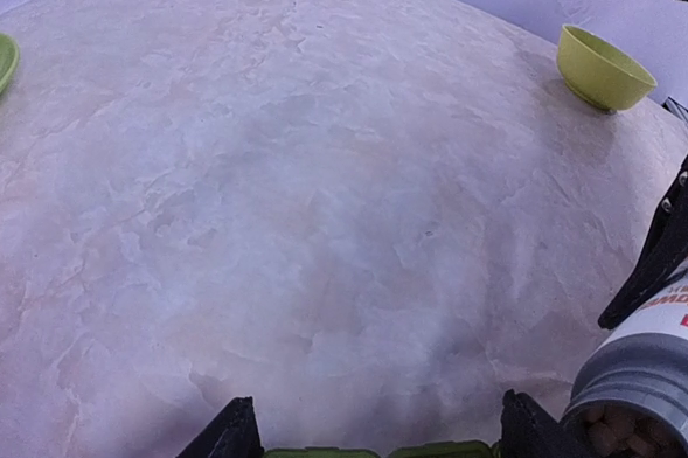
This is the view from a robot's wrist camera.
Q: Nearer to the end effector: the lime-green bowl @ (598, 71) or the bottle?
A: the bottle
